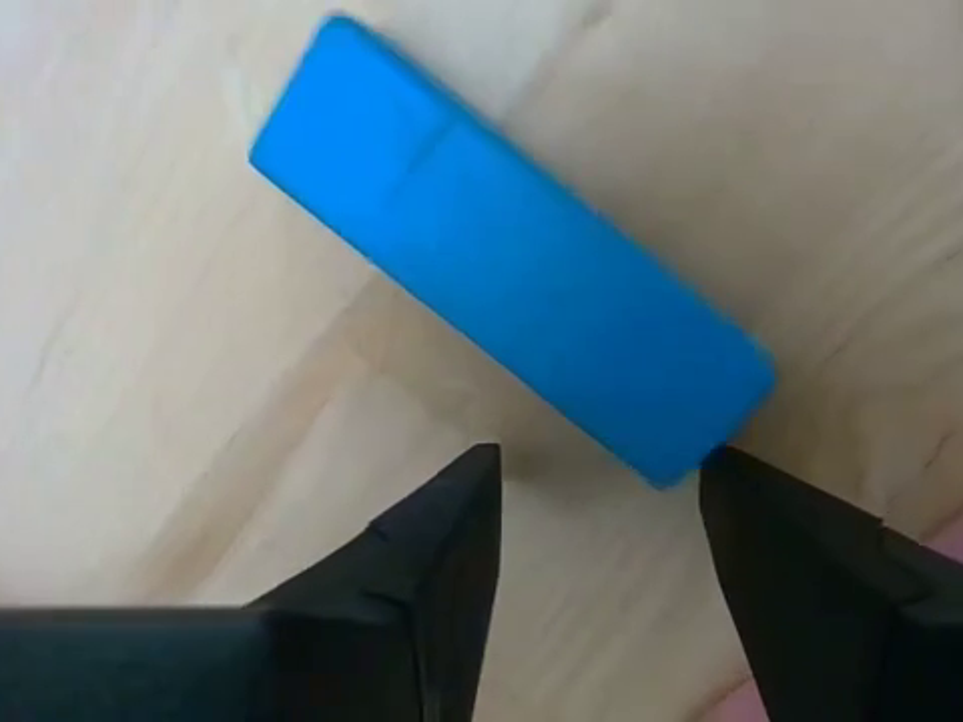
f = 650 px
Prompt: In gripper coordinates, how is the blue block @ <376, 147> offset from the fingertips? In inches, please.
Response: 1.3 inches to the left, 2.1 inches up and 0.2 inches back to get there.

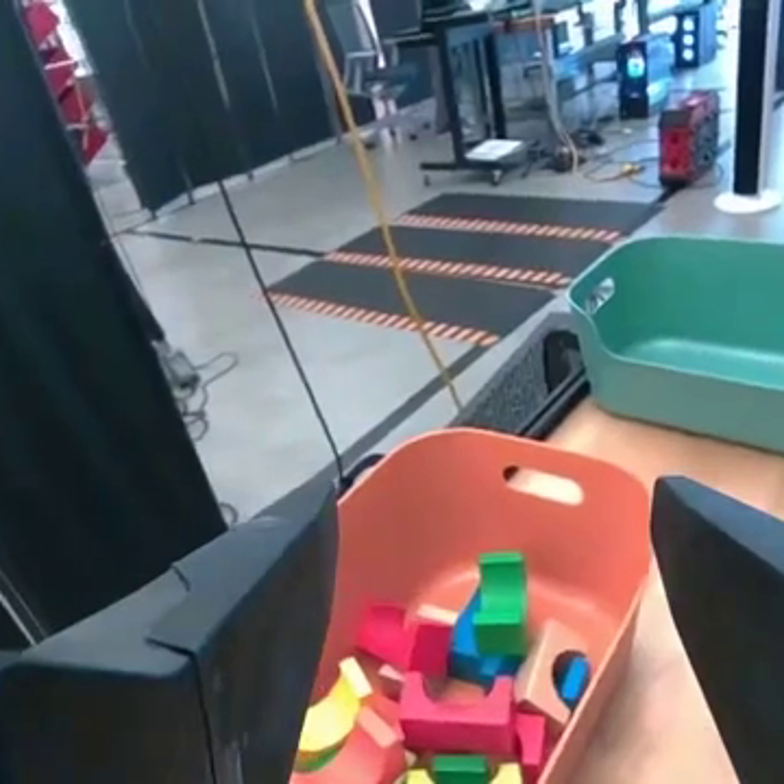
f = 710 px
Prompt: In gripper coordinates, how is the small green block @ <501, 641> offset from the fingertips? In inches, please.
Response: 1.3 inches to the right, 9.0 inches down and 10.0 inches forward to get there.

